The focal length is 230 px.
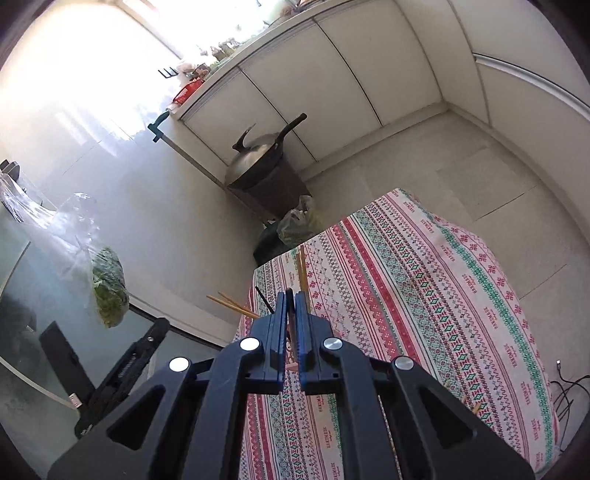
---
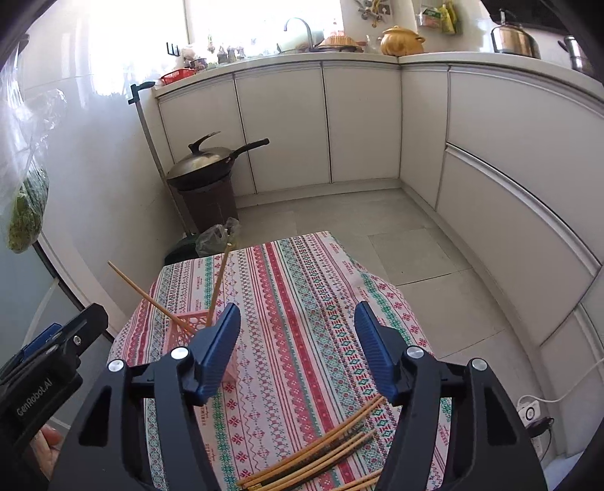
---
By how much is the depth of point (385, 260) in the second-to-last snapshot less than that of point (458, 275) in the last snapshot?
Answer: 32.0 centimeters
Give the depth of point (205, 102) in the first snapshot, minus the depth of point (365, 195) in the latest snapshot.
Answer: -37.3 centimeters
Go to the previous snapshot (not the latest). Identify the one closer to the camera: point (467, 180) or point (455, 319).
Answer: Point (455, 319)
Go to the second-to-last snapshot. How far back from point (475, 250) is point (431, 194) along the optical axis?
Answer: 41.4 centimeters
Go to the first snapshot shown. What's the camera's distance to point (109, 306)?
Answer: 27.2 centimeters
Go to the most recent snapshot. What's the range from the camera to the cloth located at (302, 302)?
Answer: 40.2 centimeters
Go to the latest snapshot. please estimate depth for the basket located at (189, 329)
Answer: 29.5 centimeters
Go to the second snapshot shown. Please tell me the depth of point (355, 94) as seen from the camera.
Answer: 90.0 centimeters
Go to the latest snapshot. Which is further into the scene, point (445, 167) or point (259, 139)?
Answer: Point (259, 139)
